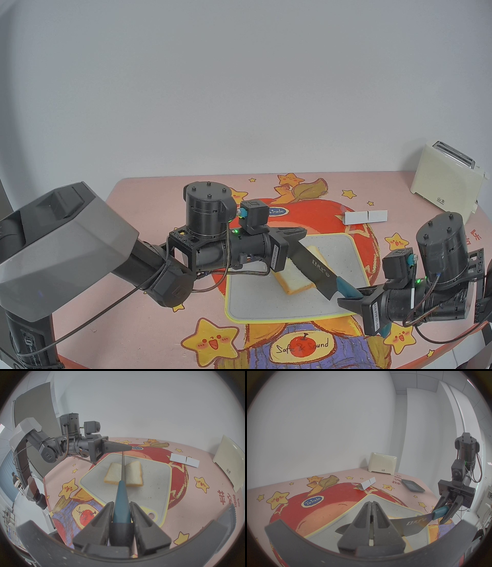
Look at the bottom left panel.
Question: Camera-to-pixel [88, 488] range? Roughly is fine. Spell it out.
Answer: one hundred seventy-eight millimetres

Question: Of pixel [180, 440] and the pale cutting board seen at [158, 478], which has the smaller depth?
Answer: the pale cutting board seen at [158, 478]

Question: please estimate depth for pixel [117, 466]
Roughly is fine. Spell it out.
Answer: two hundred thirteen millimetres

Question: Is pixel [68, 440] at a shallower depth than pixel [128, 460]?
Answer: yes

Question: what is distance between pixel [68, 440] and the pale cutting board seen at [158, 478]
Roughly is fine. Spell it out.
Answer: two hundred sixty-one millimetres

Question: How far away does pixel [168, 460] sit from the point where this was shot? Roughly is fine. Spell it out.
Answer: two hundred twenty-one millimetres

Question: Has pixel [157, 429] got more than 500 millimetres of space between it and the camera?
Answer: no

